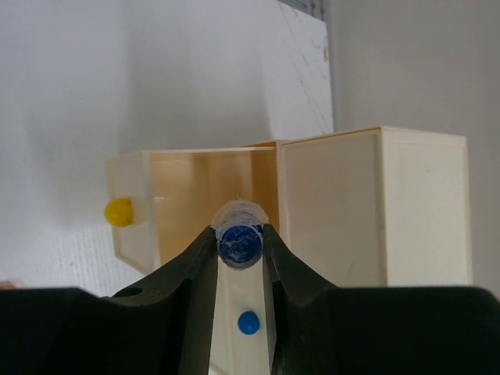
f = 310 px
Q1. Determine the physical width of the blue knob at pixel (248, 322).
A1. Roughly 1.9 cm.

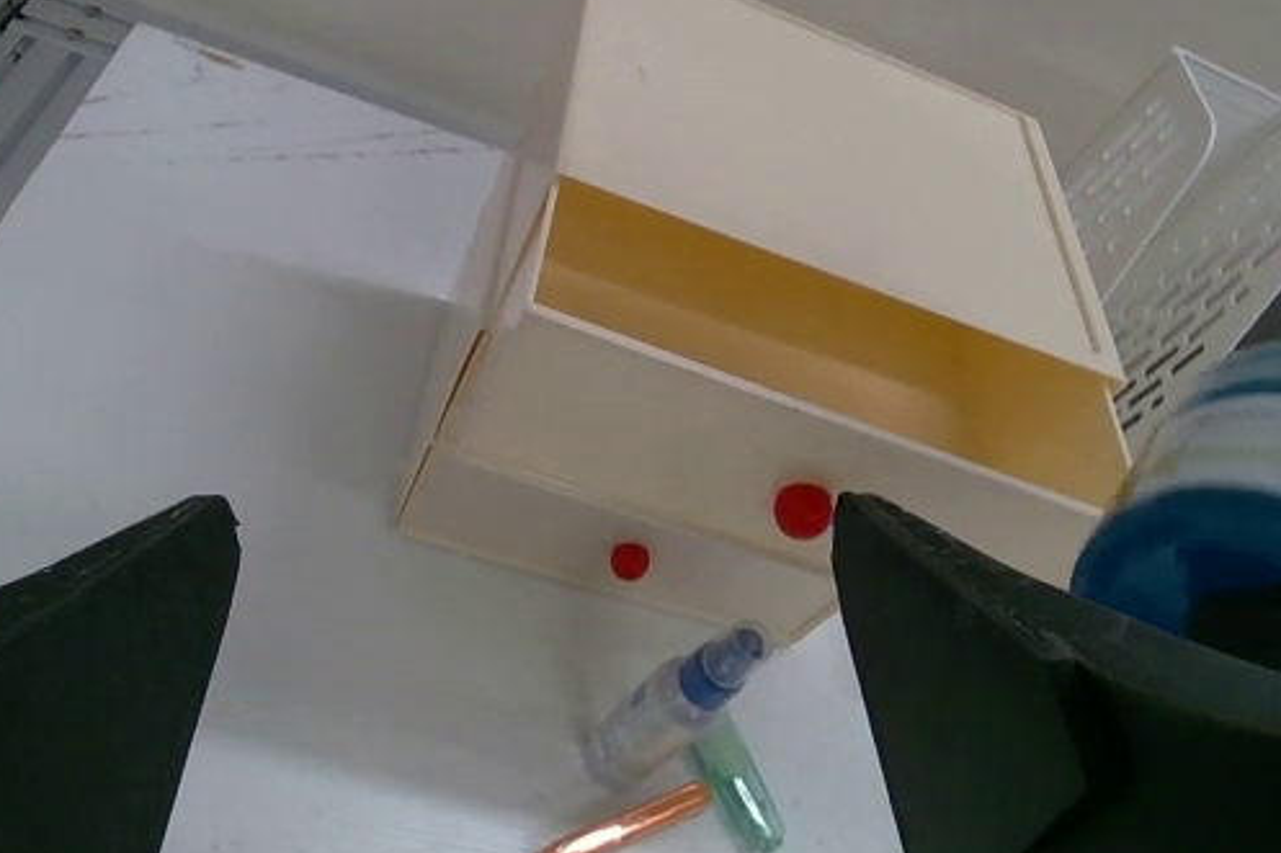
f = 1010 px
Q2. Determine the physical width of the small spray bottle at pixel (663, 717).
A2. Roughly 3.1 cm.

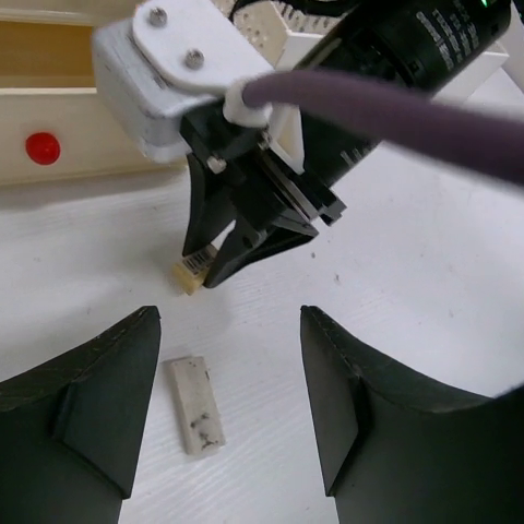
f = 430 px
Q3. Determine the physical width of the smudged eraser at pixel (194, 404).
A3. Roughly 2.3 cm.

